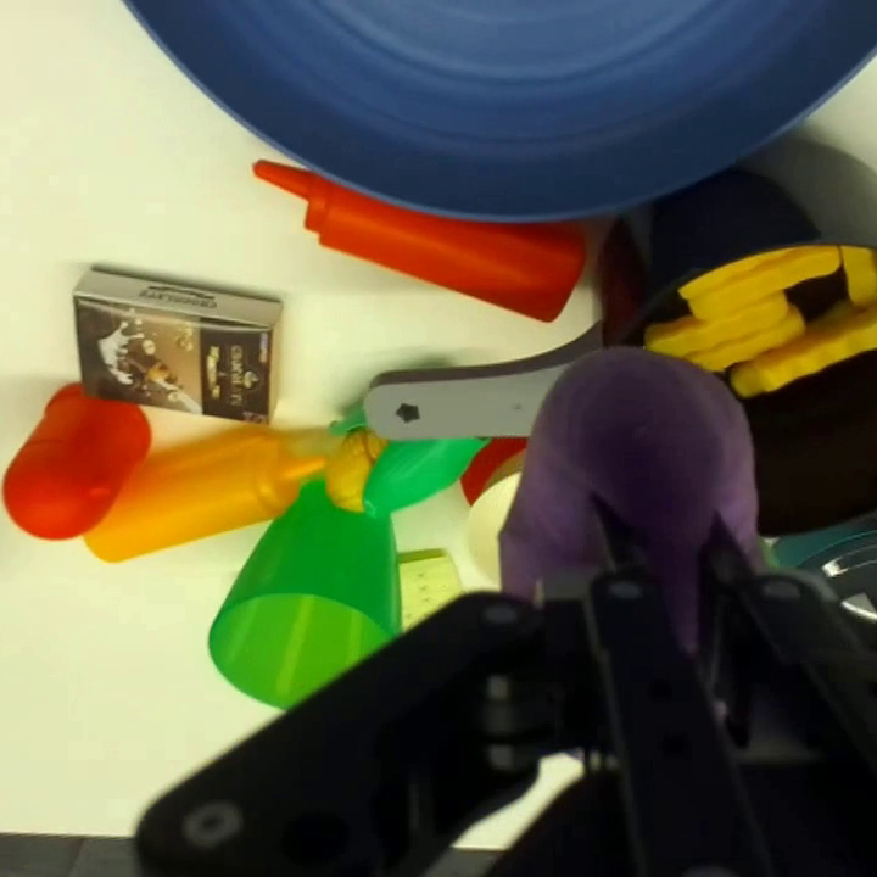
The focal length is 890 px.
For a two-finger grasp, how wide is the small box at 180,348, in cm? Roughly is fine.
5 cm.
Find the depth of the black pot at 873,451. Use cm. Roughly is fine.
31 cm.
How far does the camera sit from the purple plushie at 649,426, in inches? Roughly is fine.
6 in.
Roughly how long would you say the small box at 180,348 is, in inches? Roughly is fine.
3 in.
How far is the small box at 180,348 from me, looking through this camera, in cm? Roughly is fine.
34 cm.
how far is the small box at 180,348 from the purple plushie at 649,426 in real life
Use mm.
231 mm.
